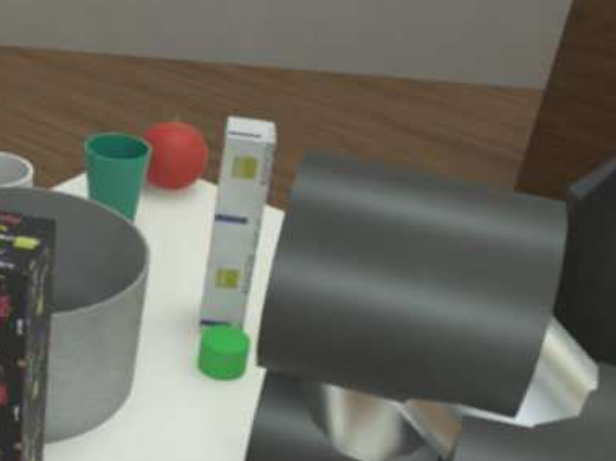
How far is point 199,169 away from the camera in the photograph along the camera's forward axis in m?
1.139

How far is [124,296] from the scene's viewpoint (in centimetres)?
73.9

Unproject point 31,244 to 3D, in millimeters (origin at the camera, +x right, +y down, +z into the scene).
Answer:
(-160, 7, 602)

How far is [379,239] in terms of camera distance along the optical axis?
0.448 meters

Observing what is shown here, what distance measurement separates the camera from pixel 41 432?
698 millimetres

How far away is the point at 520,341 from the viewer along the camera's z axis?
44.1cm

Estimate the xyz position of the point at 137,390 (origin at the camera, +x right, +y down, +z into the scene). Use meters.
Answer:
(-0.135, 0.127, 0.830)

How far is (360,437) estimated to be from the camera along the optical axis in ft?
1.707

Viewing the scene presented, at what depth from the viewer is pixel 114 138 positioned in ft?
3.492

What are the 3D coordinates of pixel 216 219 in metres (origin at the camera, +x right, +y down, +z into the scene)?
(-0.074, -0.009, 0.867)

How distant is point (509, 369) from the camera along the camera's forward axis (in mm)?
444

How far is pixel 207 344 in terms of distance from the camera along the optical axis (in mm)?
855
